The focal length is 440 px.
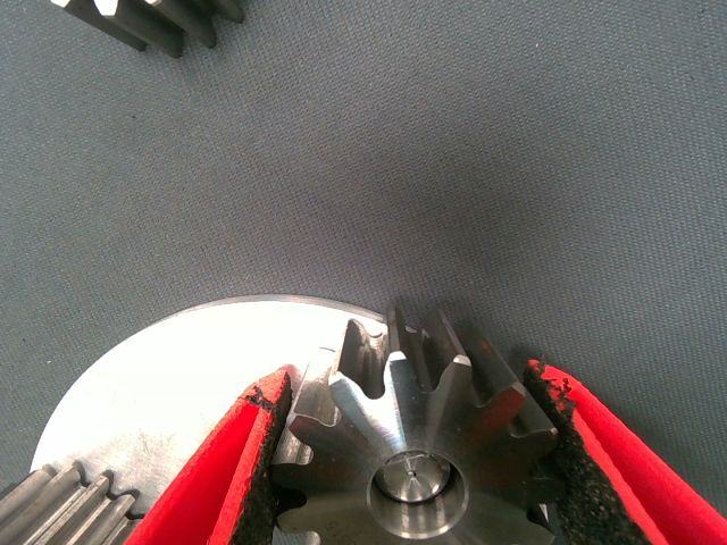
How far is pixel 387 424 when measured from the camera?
0.233ft

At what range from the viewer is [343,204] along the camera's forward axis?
10.2 cm

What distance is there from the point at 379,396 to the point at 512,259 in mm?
51

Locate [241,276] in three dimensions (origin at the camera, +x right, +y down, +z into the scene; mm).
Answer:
(-32, 2, 107)

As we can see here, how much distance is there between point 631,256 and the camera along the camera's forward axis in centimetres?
10.2

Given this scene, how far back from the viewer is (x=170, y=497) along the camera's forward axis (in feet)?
0.200

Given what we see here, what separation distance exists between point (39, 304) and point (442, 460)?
107 mm

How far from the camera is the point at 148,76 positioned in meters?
0.097

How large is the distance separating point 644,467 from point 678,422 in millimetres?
59

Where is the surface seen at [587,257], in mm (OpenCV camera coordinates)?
(51, -2, 103)

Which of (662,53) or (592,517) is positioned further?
(662,53)

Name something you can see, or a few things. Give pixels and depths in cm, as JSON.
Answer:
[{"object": "larger gear", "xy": [414, 449], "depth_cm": 7.1}]

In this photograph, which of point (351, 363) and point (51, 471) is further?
point (51, 471)

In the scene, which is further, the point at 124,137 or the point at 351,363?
the point at 124,137

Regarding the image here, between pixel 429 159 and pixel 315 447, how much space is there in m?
0.065

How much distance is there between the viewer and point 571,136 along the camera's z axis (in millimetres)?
97

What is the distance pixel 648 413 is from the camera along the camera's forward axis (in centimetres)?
11.0

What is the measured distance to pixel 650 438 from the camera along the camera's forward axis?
0.111 m
